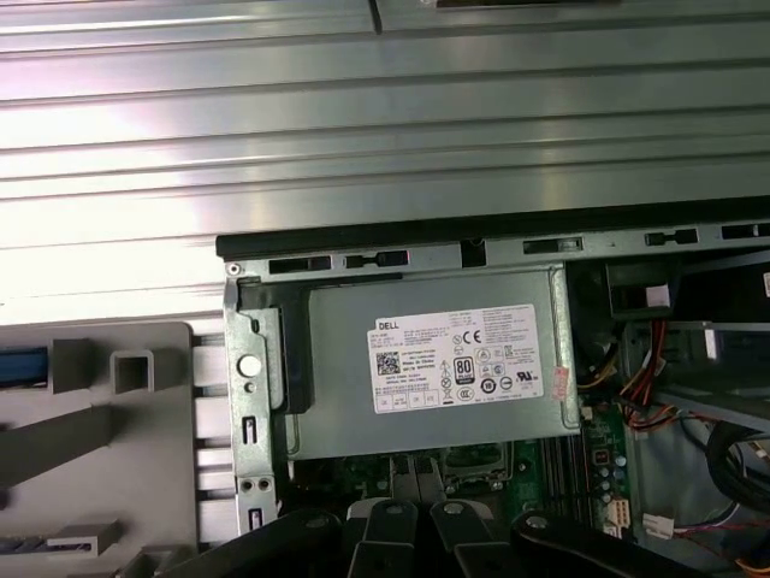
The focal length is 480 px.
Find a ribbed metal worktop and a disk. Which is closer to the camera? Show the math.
Ribbed metal worktop: at (362, 145), depth ~ 38.2 cm
Disk: at (22, 365), depth ~ 30.5 cm
Depths: 30.5 < 38.2
Closer: disk
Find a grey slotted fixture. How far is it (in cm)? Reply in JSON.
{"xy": [146, 463], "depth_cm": 36.0}
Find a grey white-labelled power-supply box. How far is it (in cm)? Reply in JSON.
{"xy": [433, 363], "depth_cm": 21.6}
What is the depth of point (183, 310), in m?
0.372
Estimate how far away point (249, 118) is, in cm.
38.1
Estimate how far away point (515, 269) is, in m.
0.216
